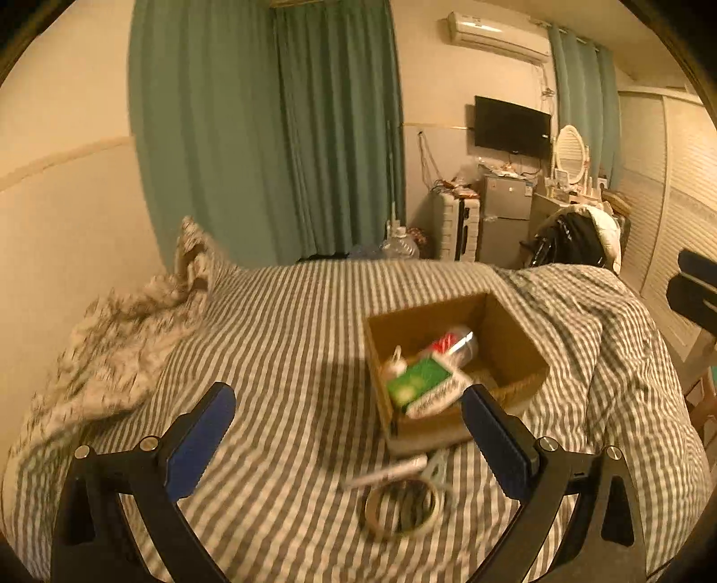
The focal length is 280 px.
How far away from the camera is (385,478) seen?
0.959ft

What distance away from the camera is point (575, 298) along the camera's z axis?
51.1 cm

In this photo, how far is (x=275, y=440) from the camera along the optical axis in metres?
0.342

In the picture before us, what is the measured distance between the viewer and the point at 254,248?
149.2 centimetres

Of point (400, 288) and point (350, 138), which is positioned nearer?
point (400, 288)

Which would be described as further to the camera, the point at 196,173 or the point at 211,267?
the point at 196,173

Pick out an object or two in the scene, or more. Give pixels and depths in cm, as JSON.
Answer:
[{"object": "white marker-like stick", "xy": [387, 472], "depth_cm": 29.7}, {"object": "striped bed", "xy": [291, 323], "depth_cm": 57.0}, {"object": "cardboard box", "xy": [511, 340], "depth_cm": 36.5}, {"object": "crumpled blanket", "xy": [117, 340], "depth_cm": 46.8}, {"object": "green packet", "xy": [414, 381], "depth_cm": 33.6}]

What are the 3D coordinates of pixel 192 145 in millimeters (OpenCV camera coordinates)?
(-628, -652, 847)

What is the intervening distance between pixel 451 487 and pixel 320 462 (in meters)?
0.178

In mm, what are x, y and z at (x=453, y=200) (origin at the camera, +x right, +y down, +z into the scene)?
(709, -711, 1653)

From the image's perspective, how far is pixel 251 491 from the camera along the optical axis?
0.791 ft

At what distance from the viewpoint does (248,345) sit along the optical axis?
505mm

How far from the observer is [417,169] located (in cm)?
196.1

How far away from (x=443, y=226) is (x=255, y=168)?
1277mm

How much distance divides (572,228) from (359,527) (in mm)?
1500

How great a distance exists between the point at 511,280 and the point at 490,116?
5.983 ft

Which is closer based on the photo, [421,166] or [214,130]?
[214,130]

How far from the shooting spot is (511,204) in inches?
64.19
